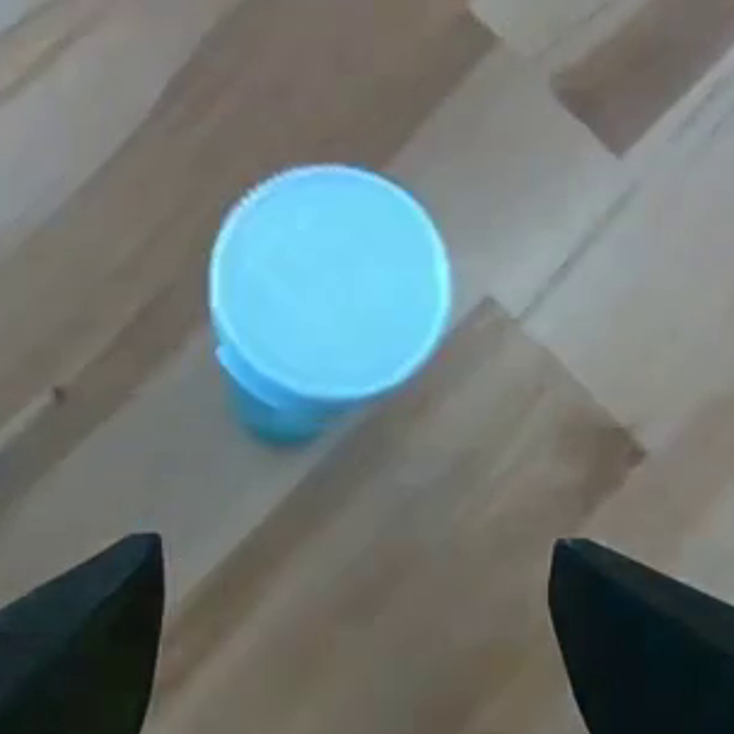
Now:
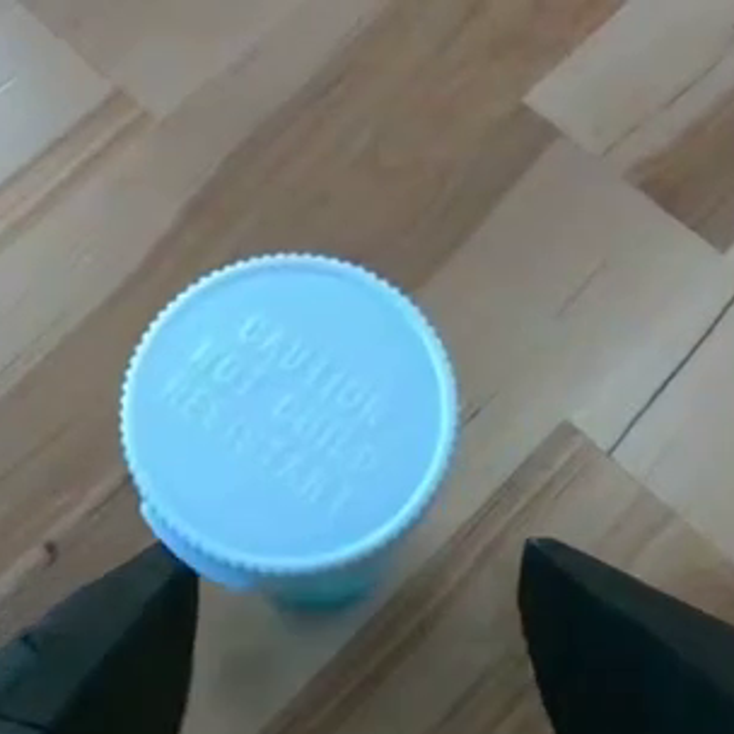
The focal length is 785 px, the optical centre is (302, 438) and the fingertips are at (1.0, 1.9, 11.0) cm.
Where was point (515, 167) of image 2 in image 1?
[461, 67]
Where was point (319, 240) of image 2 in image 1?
[294, 122]
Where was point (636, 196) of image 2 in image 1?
[554, 101]
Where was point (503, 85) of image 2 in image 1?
out of view
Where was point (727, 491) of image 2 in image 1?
[608, 357]
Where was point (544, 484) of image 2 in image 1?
[466, 345]
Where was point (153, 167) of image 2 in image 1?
[138, 40]
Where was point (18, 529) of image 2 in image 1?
[28, 376]
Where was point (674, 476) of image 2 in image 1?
[569, 343]
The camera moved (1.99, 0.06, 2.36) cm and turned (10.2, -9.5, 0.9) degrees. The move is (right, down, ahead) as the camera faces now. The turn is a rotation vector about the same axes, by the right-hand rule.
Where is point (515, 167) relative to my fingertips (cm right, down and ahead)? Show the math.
Match in image 1: (461, 67)
Lens distortion: small
With the camera's turn undone = (461, 67) rotated by (-10.2, 9.5, -0.9) degrees = (582, 210)
Disparity in x = 582 - 515 = 67 px
Pixels from centre = 582 - 302 = 280 px
Depth = (focal length * move right - pixels from centre * move ahead) / disparity = (785 * 1.99 - 280 * 2.36) / 67 = (1562.15 - 660.8) / 67 = 901.35 / 67 = 13.5 cm
Right of the camera = (x - centre x) * depth / focal length = (515 - 302) * 13.5 / 785 = 3.7 cm
Down from the camera = (y - centre y) * depth / focal length = (167 - 438) * 13.5 / 785 = -4.7 cm
From the fingertips = (right, down, depth) - fingertips = (3.7, -4.7, 13.5) - (1.0, 1.9, 11.0) = (2.7, -6.6, 2.5) cm
Between the fingers? no
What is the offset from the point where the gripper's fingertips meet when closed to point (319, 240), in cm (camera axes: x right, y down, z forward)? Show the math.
Match in image 1: (294, 122)
Lens distortion: small
With the camera's turn undone = (294, 122) rotated by (-10.2, 9.5, -0.9) degrees = (419, 272)
Disparity in x = 419 - 319 = 100 px
Pixels from centre = 419 - 302 = 117 px
Depth = (focal length * move right - pixels from centre * move ahead) / disparity = (785 * 1.99 - 117 * 2.36) / 100 = (1562.15 - 276.12) / 100 = 1286.03 / 100 = 12.9 cm
Right of the camera = (x - centre x) * depth / focal length = (319 - 302) * 12.9 / 785 = 0.3 cm
Down from the camera = (y - centre y) * depth / focal length = (240 - 438) * 12.9 / 785 = -3.3 cm
From the fingertips = (right, down, depth) - fingertips = (0.3, -3.3, 12.9) - (1.0, 1.9, 11.0) = (-0.7, -5.2, 1.9) cm
Between the fingers? no
